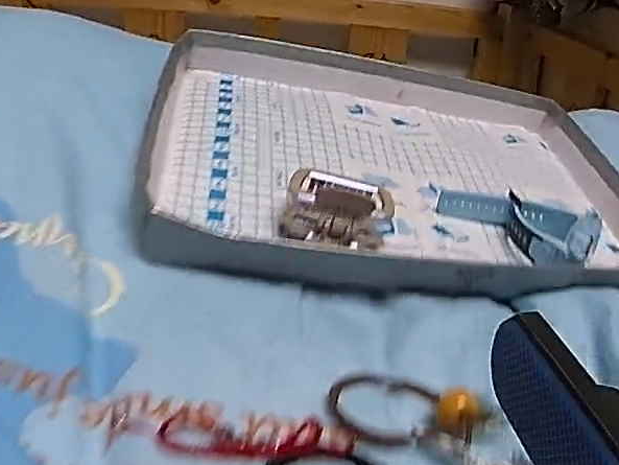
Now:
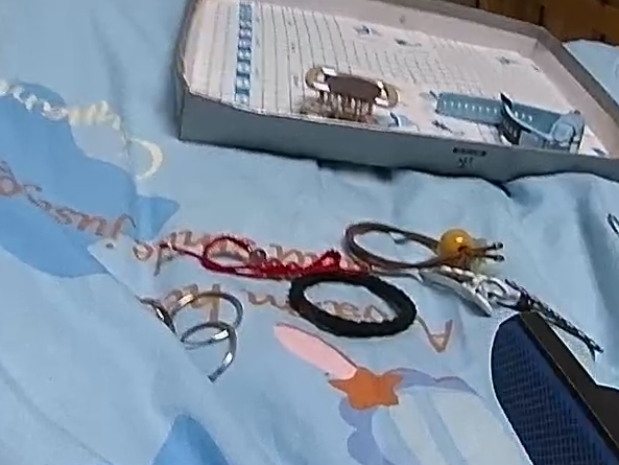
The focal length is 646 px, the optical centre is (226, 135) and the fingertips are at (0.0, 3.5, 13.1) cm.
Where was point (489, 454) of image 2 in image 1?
out of view
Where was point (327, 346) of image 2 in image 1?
out of view
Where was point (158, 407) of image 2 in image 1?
out of view
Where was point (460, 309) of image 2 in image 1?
out of view
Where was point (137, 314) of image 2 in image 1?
out of view
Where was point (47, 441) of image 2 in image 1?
out of view
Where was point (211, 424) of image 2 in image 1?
out of view
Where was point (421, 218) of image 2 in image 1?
[417, 361]
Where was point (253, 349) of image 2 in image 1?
out of view
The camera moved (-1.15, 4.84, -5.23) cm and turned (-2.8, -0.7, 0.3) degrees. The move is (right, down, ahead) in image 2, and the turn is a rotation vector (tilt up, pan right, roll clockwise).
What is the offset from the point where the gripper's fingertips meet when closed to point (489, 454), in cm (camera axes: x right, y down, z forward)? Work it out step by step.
In image 1: out of view, so can't triangulate
Depth by eye ≈ 16.6 cm
Right of the camera ≈ 7.9 cm
Down from the camera ≈ 9.6 cm
From the fingertips = (right, down, depth) - fingertips = (7.9, 9.6, 16.6) - (0.0, 3.5, 13.1) = (7.9, 6.1, 3.5) cm
Between the fingers? no
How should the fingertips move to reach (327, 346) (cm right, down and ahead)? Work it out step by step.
In image 1: out of view, so can't triangulate
Depth by eye ≈ 22.6 cm
Right of the camera ≈ 3.7 cm
Down from the camera ≈ 7.7 cm
From the fingertips = (right, down, depth) - fingertips = (3.7, 7.7, 22.6) - (0.0, 3.5, 13.1) = (3.7, 4.2, 9.5) cm
Between the fingers? no
